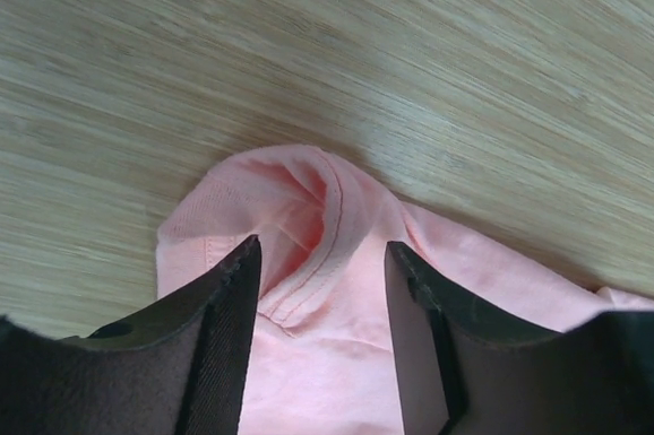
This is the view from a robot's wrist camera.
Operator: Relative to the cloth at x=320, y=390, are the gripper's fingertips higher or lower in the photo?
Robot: higher
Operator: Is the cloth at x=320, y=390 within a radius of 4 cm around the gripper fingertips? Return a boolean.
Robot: false
